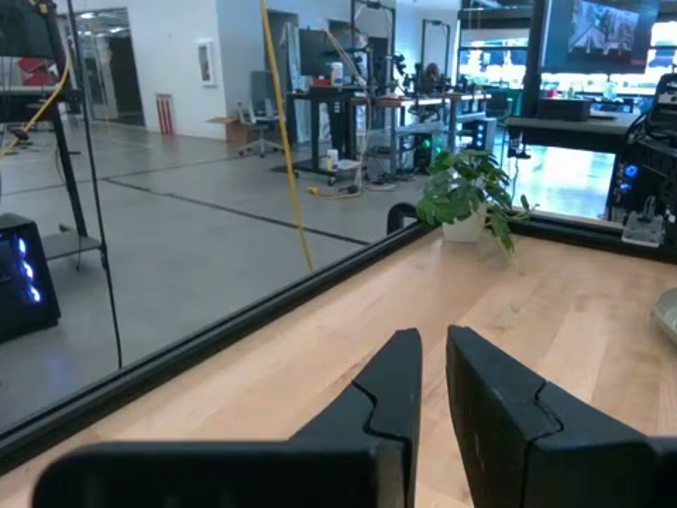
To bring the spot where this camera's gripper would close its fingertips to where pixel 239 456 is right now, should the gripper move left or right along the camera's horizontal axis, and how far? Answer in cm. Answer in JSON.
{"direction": "left", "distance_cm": 2.9}

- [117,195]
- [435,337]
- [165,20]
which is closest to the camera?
[435,337]

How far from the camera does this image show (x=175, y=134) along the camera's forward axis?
5.541 metres

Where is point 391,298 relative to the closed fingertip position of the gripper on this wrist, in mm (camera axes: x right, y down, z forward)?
(39, 30, 408)

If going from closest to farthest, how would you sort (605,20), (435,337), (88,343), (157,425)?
(157,425), (435,337), (605,20), (88,343)

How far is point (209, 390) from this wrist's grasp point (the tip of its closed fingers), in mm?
306

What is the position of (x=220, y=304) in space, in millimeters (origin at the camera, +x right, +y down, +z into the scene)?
(-544, 235, 2205)

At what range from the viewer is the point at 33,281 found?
215.5 centimetres

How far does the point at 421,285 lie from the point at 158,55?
5.526 metres

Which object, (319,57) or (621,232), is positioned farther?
(319,57)

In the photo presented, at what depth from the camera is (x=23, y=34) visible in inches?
93.00

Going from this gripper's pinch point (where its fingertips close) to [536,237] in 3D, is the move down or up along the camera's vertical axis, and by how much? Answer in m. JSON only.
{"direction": "up", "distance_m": 0.046}

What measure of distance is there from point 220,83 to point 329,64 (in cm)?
136.7

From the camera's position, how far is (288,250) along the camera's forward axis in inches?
112.42

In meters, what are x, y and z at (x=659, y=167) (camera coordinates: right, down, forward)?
(0.464, -0.126, 0.612)

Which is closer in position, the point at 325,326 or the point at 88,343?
the point at 325,326

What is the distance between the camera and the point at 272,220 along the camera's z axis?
3380mm

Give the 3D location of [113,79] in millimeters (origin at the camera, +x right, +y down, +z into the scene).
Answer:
(-2434, -1900, 5250)

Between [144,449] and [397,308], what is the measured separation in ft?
1.525

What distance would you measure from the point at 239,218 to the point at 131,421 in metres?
3.198

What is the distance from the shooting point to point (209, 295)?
90.17 inches

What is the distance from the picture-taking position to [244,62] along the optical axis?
17.175ft

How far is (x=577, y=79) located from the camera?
1.129 metres

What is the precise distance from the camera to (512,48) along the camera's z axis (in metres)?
4.148

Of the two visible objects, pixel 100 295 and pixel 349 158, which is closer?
pixel 100 295

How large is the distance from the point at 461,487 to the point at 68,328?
2201mm

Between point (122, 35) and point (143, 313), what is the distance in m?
4.182
